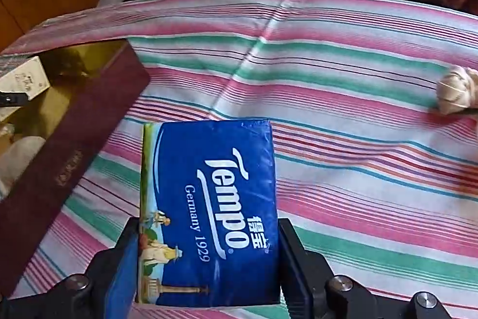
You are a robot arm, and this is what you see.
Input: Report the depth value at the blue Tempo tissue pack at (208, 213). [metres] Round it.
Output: 0.10
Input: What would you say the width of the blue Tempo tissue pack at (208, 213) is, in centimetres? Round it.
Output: 5
